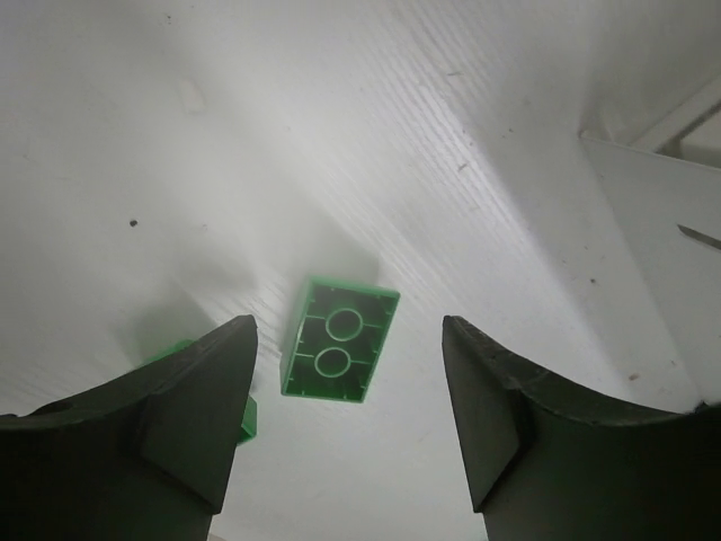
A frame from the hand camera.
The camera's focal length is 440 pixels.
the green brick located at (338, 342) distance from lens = 16 cm
